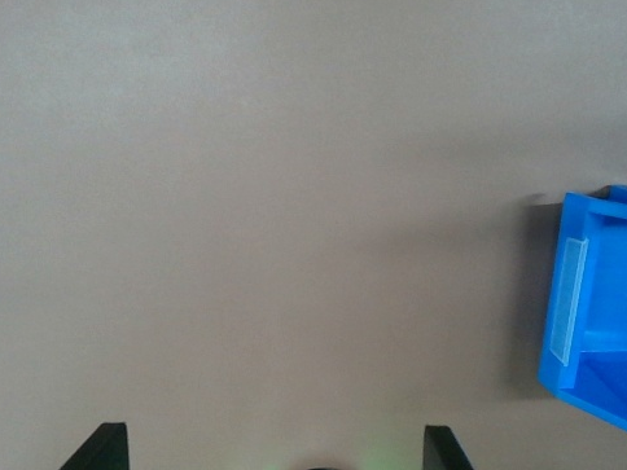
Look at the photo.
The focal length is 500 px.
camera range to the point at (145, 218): 60.1 centimetres
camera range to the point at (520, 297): 62.3 centimetres
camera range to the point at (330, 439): 68.2 centimetres
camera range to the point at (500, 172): 58.7 centimetres
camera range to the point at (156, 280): 62.1 centimetres
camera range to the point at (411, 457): 68.9 centimetres
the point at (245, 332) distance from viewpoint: 63.9 centimetres
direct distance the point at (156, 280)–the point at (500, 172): 43.3 centimetres
